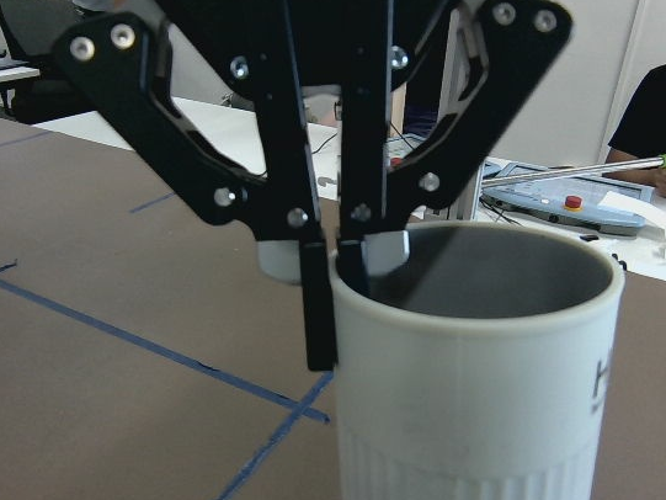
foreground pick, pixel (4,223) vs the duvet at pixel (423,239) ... duvet not visible
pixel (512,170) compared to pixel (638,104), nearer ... pixel (512,170)
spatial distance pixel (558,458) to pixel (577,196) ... 1.039 m
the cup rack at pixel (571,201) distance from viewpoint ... cup rack not found
